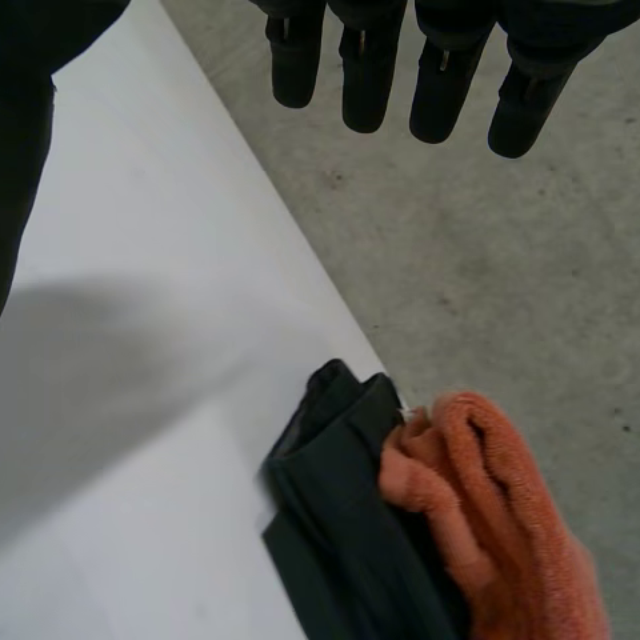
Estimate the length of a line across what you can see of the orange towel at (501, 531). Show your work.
True size ≈ 6.3 cm
Opposite edges: (446, 566), (551, 500)
Size in the image = sqrt((551 - 446)^2 + (566 - 500)^2) = 124 px
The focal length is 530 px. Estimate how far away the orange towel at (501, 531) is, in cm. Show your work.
Distance from the camera = focal length * true size / size in the image = 530 * 6.3 / 124 = 26.9 cm
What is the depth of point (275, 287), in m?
0.486
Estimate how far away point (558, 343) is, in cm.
61.1
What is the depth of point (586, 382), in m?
0.609
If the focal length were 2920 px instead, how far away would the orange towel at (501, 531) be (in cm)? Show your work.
Distance from the camera = focal length * true size / size in the image = 2920 * 6.3 / 124 = 148.4 cm
